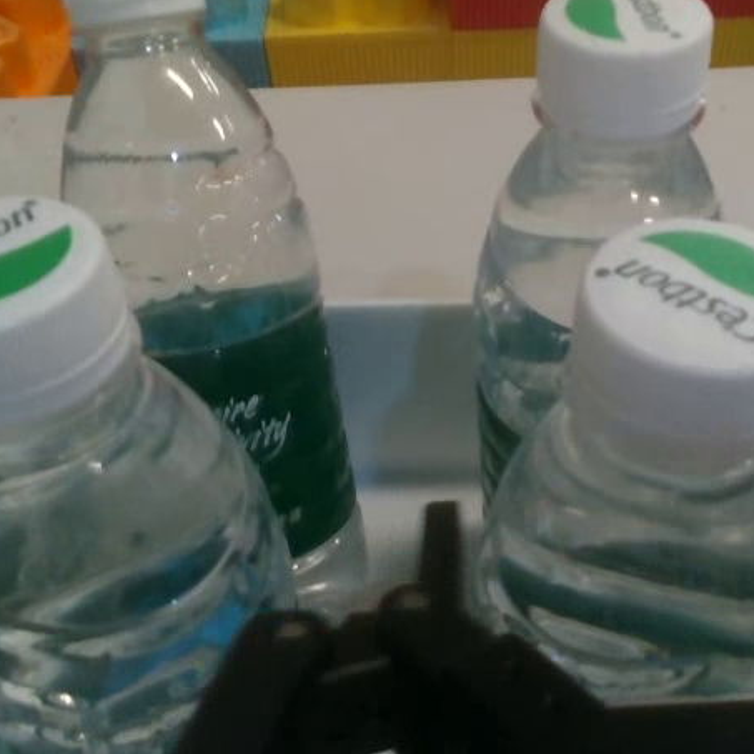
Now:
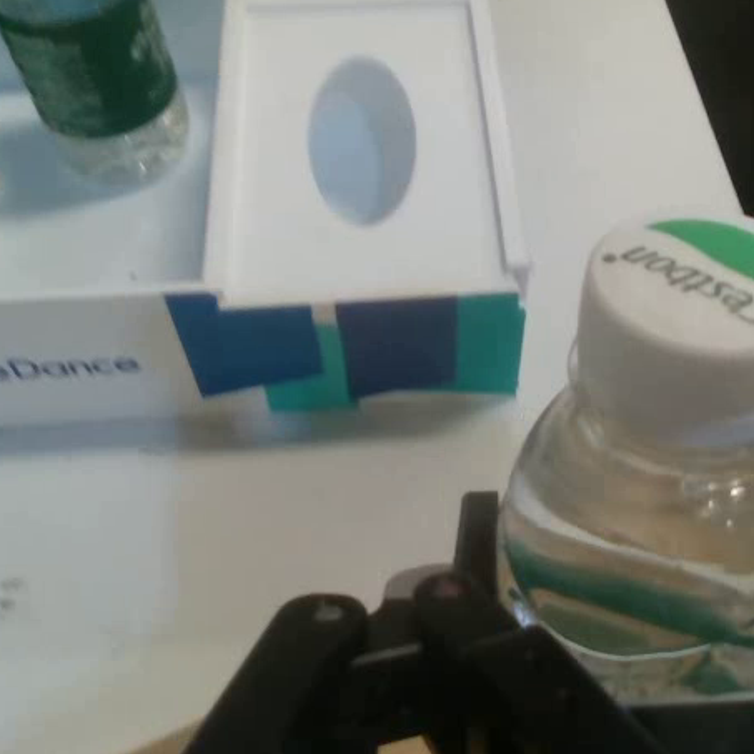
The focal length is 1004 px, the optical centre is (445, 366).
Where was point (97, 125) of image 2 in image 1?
hidden
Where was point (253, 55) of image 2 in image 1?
out of view
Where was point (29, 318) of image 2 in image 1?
out of view
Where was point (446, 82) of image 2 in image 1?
out of view
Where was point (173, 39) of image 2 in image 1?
hidden
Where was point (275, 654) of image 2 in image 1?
on the gripper
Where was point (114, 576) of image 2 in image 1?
out of view
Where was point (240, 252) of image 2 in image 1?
out of view
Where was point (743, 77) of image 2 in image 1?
out of view
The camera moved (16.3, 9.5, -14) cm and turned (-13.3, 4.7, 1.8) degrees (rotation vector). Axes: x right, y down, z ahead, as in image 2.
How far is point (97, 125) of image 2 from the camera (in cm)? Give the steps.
Match in image 1: hidden, so can't triangulate
Depth by eye ≈ 42.2 cm
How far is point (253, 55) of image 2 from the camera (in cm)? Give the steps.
Match in image 1: out of view, so can't triangulate
Depth by eye ≈ 39.6 cm
